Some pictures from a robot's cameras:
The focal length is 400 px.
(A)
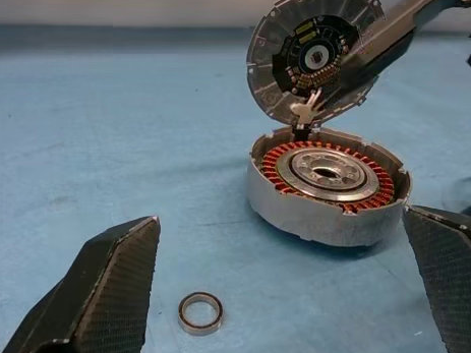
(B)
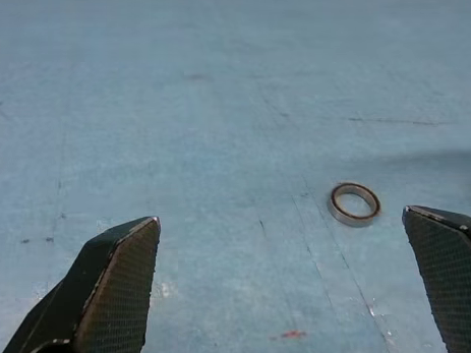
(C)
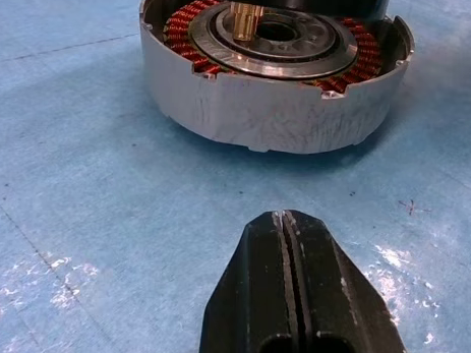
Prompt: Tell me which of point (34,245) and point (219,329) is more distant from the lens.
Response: My answer is point (34,245).

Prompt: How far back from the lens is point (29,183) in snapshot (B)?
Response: Roughly 17 centimetres.

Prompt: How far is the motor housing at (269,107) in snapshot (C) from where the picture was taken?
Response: Close to 12 centimetres.

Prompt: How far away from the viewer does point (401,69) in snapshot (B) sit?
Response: Depth: 26 centimetres.

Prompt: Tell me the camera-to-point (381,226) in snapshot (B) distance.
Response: 16 centimetres.

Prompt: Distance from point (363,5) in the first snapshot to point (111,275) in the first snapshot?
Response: Just about 18 centimetres.

